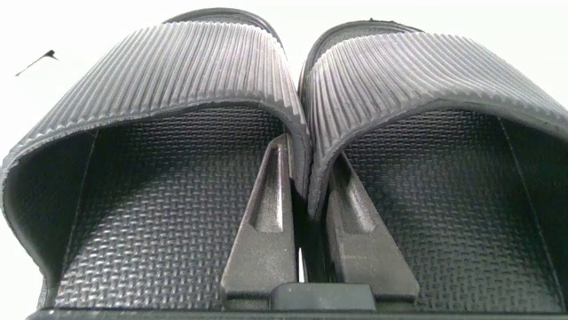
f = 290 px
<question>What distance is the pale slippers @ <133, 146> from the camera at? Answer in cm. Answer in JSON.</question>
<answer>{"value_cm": null}</answer>
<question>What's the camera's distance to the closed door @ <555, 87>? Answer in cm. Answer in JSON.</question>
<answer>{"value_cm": null}</answer>
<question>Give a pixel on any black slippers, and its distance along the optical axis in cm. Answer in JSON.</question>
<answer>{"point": [177, 160], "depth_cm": 14.9}</answer>
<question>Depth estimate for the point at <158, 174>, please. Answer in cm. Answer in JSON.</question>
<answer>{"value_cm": 14.7}</answer>
